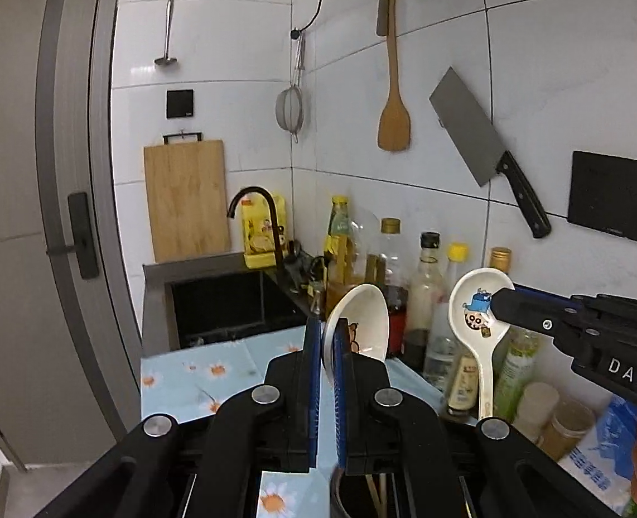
(1) what is distance of the surface at (526, 452) to the camera
[millimetres] Answer in a sentence.
Solution: Seen from the camera, the surface at (526, 452) lies at a depth of 55 millimeters.
(2) Please estimate how far the surface at (526, 452) lies from the surface at (34, 259). [millimetres] Answer in a sentence.
Solution: The direct distance between the surface at (526, 452) and the surface at (34, 259) works out to 1271 millimeters.
(3) The surface at (525, 232) vs the surface at (210, 234): is the first one nearer the camera? Return a boolean.
Solution: true
